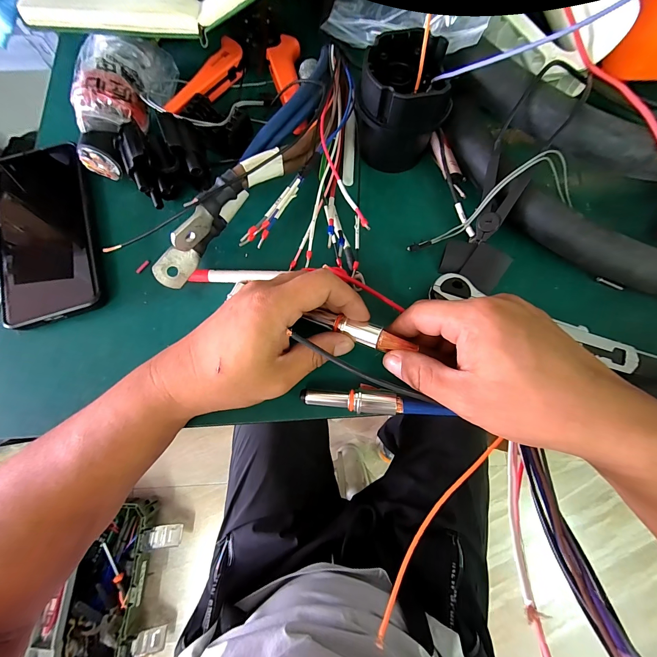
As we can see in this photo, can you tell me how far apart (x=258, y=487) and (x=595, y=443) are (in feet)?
1.358

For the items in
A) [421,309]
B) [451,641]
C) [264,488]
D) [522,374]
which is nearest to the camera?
[522,374]

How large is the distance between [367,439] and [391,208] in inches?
34.28

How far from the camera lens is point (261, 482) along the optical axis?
1.445 ft

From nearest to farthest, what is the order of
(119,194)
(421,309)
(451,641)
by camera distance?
(421,309) < (119,194) < (451,641)

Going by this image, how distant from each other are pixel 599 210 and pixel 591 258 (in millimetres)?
72

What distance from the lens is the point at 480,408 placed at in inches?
6.36

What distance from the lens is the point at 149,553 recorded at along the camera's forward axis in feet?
2.955

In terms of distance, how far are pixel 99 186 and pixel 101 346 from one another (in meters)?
0.154

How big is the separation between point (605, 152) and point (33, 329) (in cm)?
47.4

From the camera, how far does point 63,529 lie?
0.183 m

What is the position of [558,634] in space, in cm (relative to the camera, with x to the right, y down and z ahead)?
(66.8, 88.9, 88.2)

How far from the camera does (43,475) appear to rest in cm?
17.2

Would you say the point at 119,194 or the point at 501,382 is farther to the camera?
the point at 119,194

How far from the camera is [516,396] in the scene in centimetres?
14.9

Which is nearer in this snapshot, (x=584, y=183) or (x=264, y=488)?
(x=584, y=183)

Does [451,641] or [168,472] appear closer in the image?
[451,641]

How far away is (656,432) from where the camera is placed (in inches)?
5.25

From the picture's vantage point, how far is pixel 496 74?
0.240 m

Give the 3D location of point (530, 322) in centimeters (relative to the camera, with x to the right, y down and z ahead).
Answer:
(10.2, -0.3, 15.4)

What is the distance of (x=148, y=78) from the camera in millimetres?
280

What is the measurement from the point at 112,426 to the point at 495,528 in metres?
1.147

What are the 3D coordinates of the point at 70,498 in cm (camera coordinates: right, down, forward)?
(-15.1, 10.0, 17.9)
